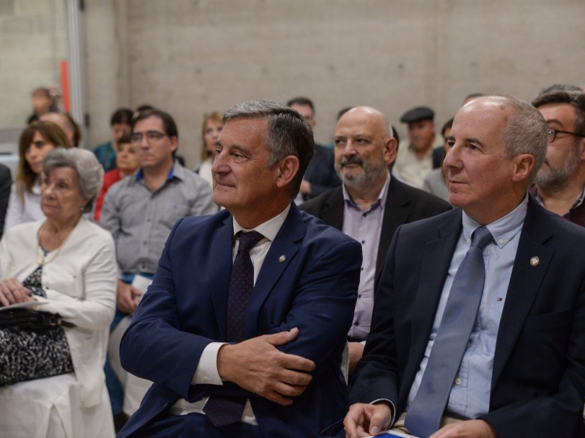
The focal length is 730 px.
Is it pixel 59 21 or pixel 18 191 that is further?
pixel 59 21

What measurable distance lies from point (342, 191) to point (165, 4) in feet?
17.7

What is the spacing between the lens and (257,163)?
2081 millimetres

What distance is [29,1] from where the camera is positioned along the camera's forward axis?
7117 mm

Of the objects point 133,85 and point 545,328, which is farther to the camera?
point 133,85

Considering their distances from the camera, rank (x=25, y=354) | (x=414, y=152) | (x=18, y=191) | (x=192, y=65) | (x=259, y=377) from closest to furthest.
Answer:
(x=259, y=377)
(x=25, y=354)
(x=18, y=191)
(x=414, y=152)
(x=192, y=65)

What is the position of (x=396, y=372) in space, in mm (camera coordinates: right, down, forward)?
(298, 441, 2099)

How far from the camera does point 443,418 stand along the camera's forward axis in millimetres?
1948

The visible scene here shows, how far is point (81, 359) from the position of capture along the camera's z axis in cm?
323

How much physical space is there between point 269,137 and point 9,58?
549 centimetres

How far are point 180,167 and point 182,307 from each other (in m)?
2.57

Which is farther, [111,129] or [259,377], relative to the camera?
[111,129]

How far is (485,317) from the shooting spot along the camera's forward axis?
1965 mm

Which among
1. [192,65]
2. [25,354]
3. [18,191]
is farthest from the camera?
[192,65]

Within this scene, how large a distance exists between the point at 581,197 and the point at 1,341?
2325mm

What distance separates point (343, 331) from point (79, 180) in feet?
6.05

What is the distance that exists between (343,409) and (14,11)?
6032 millimetres

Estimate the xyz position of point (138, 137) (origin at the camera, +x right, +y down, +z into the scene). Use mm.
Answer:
(-945, -504, 4520)

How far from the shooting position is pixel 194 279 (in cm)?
210

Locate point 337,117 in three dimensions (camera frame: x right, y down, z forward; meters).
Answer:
(0.46, -1.06, 7.60)

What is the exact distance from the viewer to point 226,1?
7831 millimetres

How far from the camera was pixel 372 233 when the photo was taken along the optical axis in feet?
10.6

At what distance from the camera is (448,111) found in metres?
7.46
